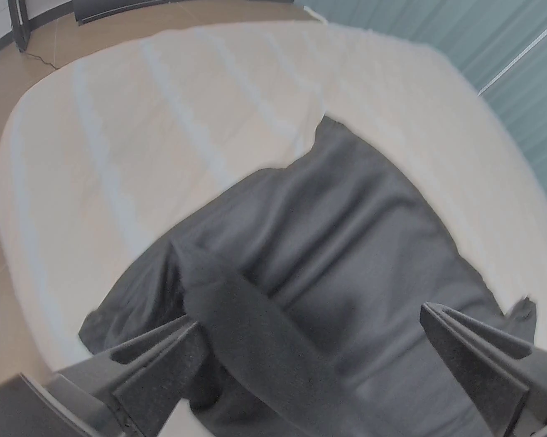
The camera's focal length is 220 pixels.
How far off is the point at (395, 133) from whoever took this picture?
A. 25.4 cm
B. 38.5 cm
A.
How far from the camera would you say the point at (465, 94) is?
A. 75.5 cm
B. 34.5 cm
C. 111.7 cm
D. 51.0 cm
D.
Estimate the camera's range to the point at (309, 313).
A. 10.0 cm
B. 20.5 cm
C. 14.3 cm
C.
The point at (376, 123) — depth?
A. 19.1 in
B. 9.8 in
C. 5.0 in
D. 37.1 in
B.
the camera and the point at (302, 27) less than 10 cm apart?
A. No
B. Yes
A.
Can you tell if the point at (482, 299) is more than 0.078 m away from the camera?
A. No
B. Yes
B.
